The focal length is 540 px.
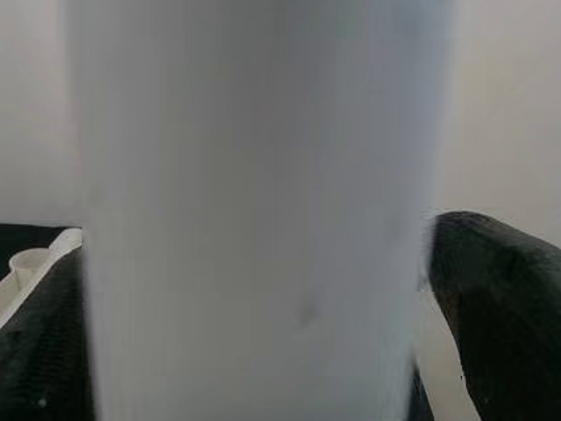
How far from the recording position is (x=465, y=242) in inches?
3.35

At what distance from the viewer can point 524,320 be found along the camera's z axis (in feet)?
0.227

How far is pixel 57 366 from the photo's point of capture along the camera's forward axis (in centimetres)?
6.5

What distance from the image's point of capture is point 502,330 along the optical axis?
73mm

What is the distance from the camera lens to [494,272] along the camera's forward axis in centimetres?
7.7

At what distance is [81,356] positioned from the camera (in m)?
0.069

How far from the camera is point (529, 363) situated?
6.7cm

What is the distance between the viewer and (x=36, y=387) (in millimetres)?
62
